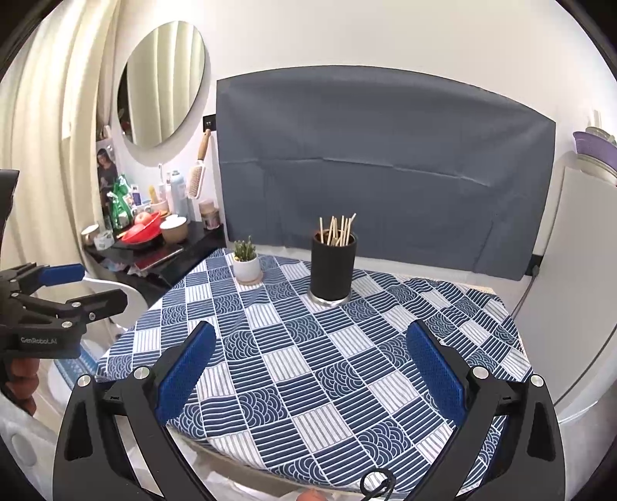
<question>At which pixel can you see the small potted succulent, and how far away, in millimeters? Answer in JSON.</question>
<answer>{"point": [246, 262], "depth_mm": 619}</answer>
